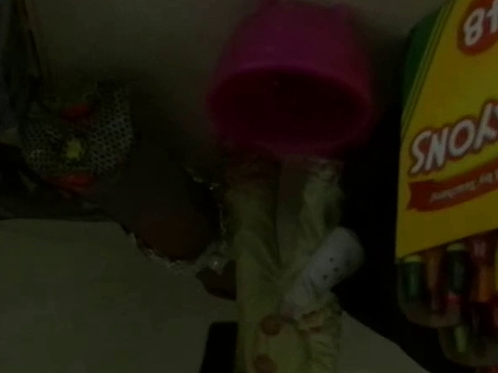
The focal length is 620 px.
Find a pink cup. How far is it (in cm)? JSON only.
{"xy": [291, 108], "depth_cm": 23.3}
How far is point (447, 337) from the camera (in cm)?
20.0
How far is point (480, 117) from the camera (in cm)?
17.9
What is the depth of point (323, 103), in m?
0.23
